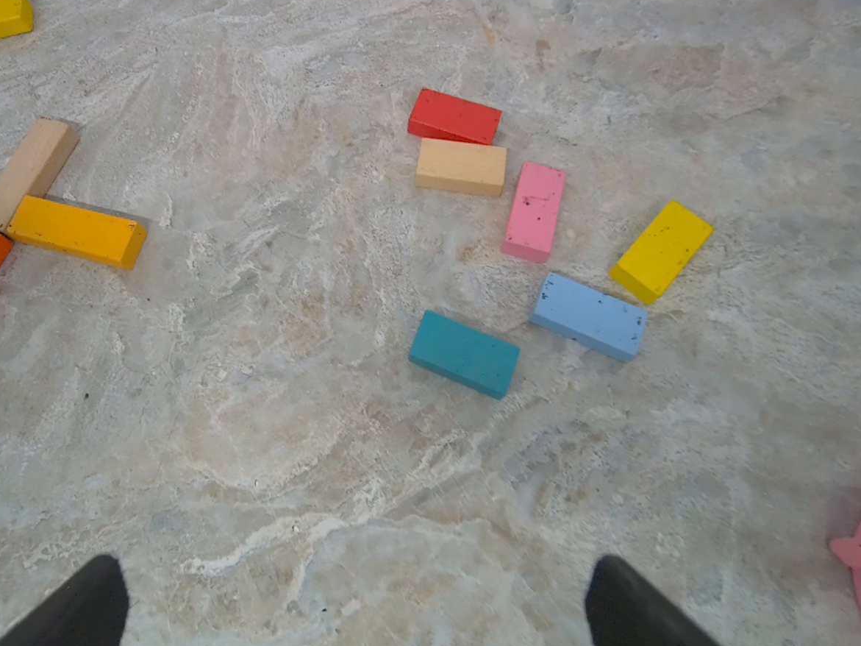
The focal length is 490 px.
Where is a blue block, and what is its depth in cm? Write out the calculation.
Location: (589, 317)
Endpoints: (579, 342), (601, 292)
Size in pixels = sqrt((601 - 579)^2 + (342 - 292)^2) = 55 px
Physical size ≈ 3.2 cm
Distance from the camera = focal length * physical size / size in pixels = 490 * 3.2 / 55 = 28.5 cm
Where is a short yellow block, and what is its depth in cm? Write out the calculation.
Location: (661, 251)
Endpoints: (628, 291), (693, 213)
Size in pixels = sqrt((693 - 628)^2 + (291 - 213)^2) = 102 px
Physical size ≈ 6.6 cm
Distance from the camera = focal length * physical size / size in pixels = 490 * 6.6 / 102 = 31.7 cm
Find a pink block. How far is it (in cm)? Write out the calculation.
Location: (534, 212)
Endpoints: (524, 259), (546, 166)
Size in pixels = sqrt((546 - 524)^2 + (259 - 166)^2) = 96 px
Physical size ≈ 6.5 cm
Distance from the camera = focal length * physical size / size in pixels = 490 * 6.5 / 96 = 33.2 cm
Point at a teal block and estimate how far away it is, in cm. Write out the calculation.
Location: (464, 354)
Endpoints: (416, 335), (512, 375)
Size in pixels = sqrt((512 - 416)^2 + (375 - 335)^2) = 104 px
Physical size ≈ 6.0 cm
Distance from the camera = focal length * physical size / size in pixels = 490 * 6.0 / 104 = 28.3 cm
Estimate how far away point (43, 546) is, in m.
0.281
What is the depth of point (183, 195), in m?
0.360
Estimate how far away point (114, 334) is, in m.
0.325
